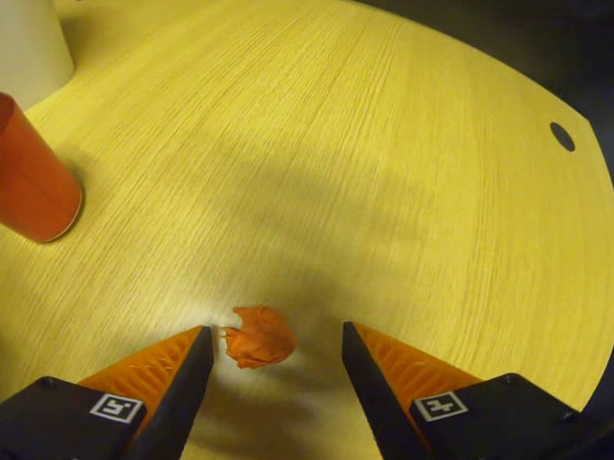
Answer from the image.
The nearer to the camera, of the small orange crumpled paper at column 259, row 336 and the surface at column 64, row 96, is the small orange crumpled paper at column 259, row 336.
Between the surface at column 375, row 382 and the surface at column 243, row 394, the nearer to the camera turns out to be the surface at column 375, row 382.
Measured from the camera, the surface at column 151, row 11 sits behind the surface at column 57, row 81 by 3 in.
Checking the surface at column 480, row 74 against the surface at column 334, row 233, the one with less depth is the surface at column 334, row 233.
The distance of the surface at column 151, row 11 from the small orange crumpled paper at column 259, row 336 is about 17 in.
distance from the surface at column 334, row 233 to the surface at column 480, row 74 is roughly 13 in
